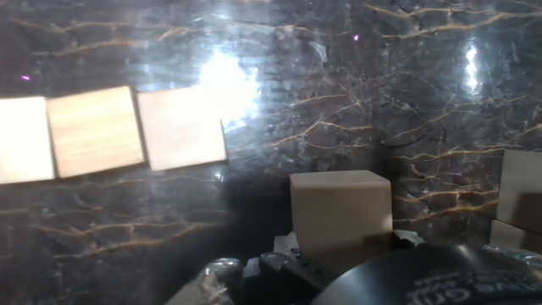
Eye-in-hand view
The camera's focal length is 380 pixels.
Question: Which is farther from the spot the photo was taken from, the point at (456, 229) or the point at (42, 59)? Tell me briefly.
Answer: The point at (456, 229), by depth.

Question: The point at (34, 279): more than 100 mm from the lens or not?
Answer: Yes

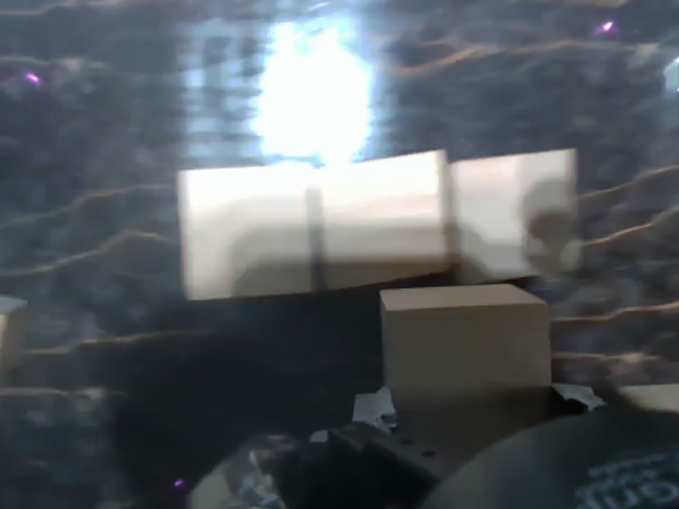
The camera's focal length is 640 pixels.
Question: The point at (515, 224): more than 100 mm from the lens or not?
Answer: Yes

